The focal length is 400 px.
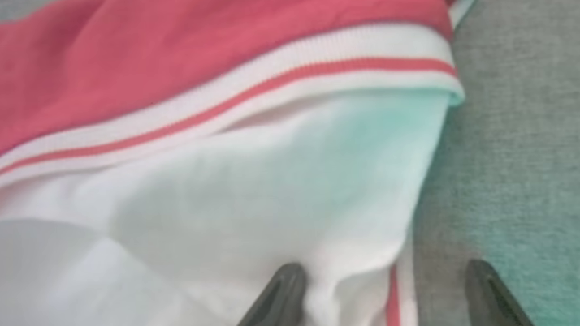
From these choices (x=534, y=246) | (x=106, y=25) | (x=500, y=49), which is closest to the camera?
(x=534, y=246)

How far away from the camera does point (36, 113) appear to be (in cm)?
13.6

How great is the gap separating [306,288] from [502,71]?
0.252 feet

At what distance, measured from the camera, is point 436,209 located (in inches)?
3.69

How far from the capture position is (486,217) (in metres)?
0.09

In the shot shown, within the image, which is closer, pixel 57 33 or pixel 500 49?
pixel 500 49

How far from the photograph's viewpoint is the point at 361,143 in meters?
0.10

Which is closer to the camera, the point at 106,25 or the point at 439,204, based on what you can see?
the point at 439,204

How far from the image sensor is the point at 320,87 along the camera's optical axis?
97 mm

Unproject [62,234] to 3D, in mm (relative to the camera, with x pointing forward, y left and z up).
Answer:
(116, 59, -19)

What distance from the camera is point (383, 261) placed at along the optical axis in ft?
0.29

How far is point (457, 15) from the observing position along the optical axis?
0.374 feet

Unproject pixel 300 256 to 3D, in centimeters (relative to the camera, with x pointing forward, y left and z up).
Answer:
(10.1, -0.2, -2.3)

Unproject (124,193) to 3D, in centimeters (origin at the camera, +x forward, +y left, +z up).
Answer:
(10.9, 4.0, -0.8)

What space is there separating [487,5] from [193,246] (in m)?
0.10

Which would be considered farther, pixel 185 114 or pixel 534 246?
pixel 185 114

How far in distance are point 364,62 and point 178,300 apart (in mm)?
74

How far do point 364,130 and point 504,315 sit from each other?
5.2 cm

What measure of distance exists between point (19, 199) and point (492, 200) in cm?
12.7

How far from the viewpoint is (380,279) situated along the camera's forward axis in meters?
0.09

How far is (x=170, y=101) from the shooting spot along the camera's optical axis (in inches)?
4.66

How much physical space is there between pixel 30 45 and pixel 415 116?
11.9 cm

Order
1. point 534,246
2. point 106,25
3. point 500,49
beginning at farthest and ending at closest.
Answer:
point 106,25, point 500,49, point 534,246
